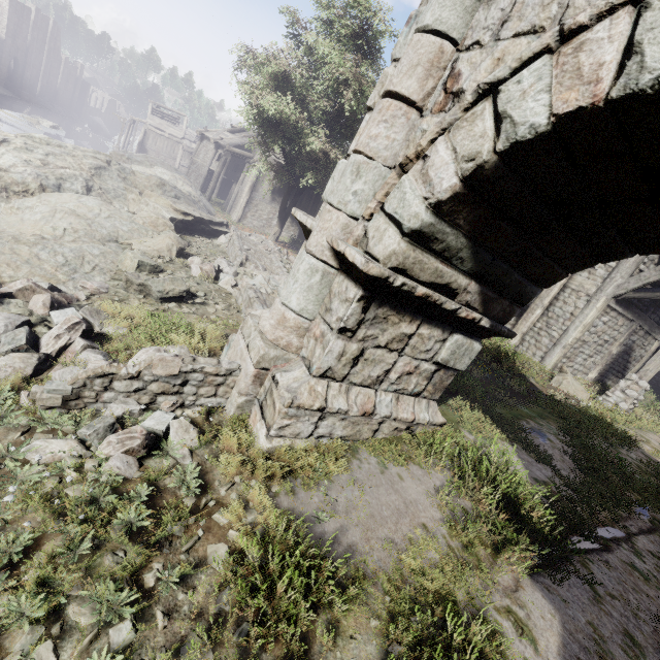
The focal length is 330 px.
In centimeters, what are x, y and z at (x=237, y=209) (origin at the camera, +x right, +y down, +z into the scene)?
(-718, -935, 2567)

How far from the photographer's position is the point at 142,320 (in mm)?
5699

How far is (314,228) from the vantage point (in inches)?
166

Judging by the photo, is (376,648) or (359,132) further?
(359,132)

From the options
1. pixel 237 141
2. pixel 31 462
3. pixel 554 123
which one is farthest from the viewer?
pixel 237 141

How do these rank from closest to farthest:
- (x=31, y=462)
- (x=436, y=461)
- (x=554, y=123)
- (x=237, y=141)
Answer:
(x=554, y=123), (x=31, y=462), (x=436, y=461), (x=237, y=141)

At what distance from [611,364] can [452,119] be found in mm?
15032

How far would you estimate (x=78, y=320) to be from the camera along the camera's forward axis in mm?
4961

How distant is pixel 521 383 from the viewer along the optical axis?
374 inches

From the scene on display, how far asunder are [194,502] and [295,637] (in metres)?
1.50

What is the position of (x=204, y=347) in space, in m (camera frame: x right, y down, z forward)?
(-2.19, 0.30, 5.76)

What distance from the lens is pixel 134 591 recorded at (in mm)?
2395

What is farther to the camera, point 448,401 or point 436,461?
point 448,401

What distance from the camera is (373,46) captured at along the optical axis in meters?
16.0

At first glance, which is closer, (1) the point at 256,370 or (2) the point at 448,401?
(1) the point at 256,370

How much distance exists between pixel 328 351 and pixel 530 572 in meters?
3.17

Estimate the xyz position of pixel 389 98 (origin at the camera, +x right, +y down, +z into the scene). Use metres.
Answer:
(0.64, -2.52, 3.59)

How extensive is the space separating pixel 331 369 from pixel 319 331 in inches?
19.6

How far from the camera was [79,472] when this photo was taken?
3.20m

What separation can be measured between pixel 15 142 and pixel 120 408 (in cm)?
1373

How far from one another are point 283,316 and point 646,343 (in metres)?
16.4

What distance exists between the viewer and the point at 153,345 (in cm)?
549

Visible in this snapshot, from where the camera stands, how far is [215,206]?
94.9ft
